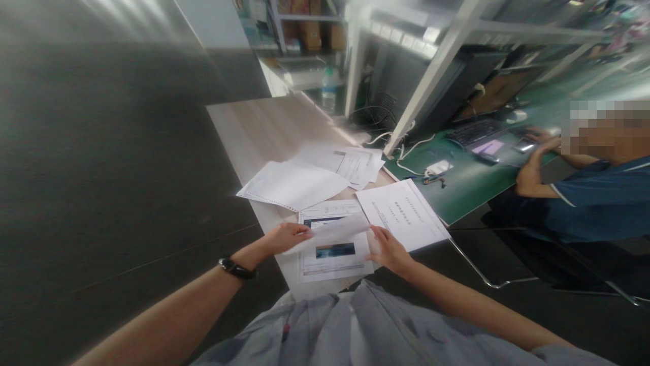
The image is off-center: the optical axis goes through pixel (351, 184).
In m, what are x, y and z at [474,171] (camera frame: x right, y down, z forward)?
(0.550, -0.076, 0.722)

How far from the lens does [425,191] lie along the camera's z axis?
61.5 cm

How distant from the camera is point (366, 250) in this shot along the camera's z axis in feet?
1.624

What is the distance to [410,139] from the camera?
686 millimetres

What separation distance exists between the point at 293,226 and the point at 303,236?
3.3 centimetres

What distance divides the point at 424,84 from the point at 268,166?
606 mm

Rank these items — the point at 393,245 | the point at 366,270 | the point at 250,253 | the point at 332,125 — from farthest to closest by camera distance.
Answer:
1. the point at 332,125
2. the point at 366,270
3. the point at 393,245
4. the point at 250,253

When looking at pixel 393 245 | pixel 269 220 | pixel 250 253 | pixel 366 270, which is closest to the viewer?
pixel 250 253

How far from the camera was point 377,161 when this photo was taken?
26.83 inches

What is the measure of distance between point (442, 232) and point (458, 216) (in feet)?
0.369

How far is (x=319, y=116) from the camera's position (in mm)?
801

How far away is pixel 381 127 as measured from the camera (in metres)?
0.734

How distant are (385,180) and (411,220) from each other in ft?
0.717

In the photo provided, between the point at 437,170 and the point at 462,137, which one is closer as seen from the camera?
the point at 437,170

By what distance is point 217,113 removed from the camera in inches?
30.53

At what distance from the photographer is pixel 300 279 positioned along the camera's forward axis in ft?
1.416

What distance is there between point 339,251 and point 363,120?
75.0 cm

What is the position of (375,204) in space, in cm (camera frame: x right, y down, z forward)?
(8.7, 9.7, 58.4)

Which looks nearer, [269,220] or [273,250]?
[273,250]

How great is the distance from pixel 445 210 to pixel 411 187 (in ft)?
0.519

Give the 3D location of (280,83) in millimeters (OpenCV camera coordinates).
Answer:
(-459, -856, 1031)

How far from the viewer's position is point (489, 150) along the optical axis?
824mm

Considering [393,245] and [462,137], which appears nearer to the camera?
[393,245]
